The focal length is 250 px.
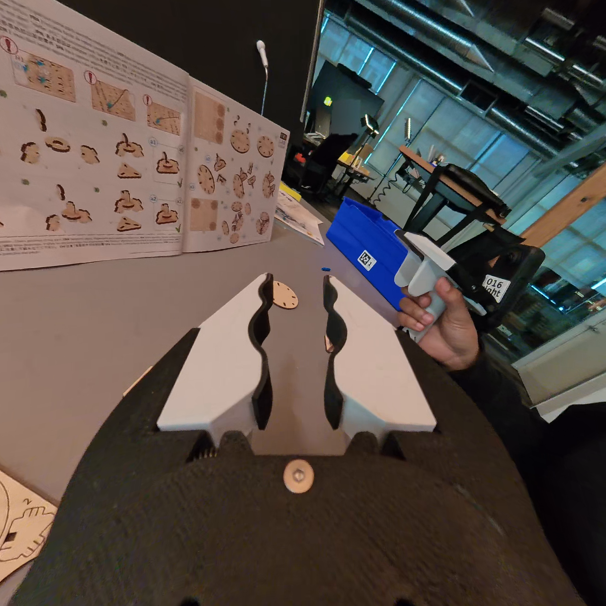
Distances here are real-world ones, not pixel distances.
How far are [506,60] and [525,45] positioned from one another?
2.660ft

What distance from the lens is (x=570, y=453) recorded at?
293 millimetres

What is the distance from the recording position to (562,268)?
188.60 inches

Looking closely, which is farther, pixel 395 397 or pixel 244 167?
pixel 244 167

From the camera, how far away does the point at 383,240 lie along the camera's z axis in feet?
1.782

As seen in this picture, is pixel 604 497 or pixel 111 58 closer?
pixel 111 58

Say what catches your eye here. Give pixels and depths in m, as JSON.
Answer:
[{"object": "grey table", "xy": [131, 311], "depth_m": 0.214}, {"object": "small round wooden disc", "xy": [285, 294], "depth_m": 0.354}, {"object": "blue bin", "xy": [367, 236], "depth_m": 0.569}]

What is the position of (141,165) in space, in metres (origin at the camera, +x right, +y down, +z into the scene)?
(-0.146, -0.124, 0.230)

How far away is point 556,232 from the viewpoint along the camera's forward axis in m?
2.200

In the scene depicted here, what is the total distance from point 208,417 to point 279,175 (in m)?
0.411

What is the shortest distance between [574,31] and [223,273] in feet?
16.536

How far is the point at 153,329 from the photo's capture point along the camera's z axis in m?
0.214

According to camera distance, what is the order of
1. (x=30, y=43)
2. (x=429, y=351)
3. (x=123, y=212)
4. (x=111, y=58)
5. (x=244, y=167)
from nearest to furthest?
(x=30, y=43) → (x=111, y=58) → (x=123, y=212) → (x=244, y=167) → (x=429, y=351)

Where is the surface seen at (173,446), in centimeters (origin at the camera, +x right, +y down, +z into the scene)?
(-3.0, 3.3, 5.9)

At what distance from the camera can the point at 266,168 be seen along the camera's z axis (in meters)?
0.372

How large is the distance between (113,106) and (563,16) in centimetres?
499.9

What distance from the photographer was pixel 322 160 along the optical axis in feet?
7.759

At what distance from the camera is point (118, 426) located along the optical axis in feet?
0.205
